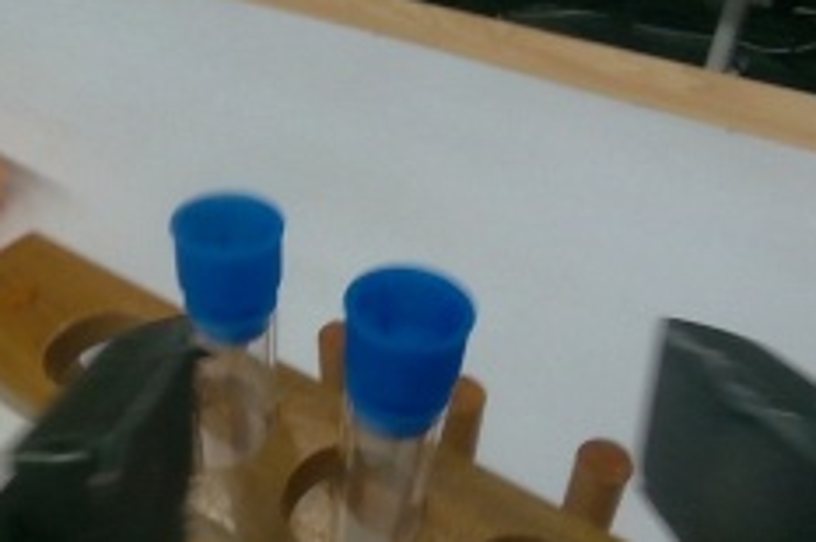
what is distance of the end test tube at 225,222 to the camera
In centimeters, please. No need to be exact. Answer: 11 centimeters.
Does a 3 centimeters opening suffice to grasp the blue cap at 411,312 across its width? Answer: Yes.
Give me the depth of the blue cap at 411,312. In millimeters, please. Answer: 97 millimeters.
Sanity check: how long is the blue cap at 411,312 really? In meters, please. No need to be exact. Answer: 0.02 meters.
